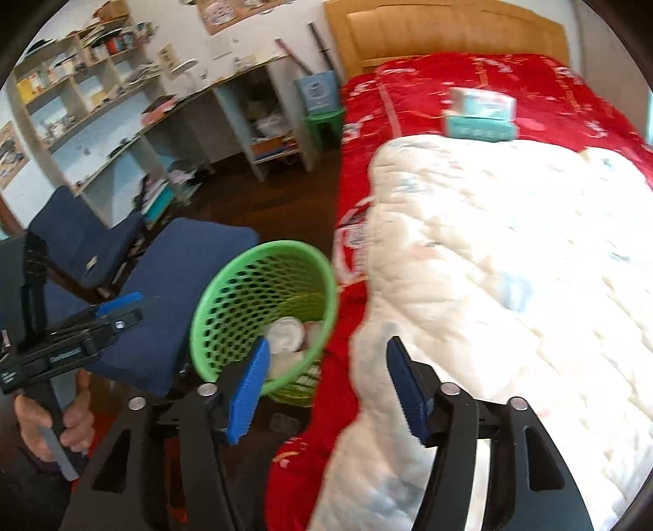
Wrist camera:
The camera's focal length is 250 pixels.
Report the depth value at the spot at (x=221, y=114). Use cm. 158.9
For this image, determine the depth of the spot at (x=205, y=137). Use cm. 175.5
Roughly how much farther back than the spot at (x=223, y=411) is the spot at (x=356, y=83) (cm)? 99.1
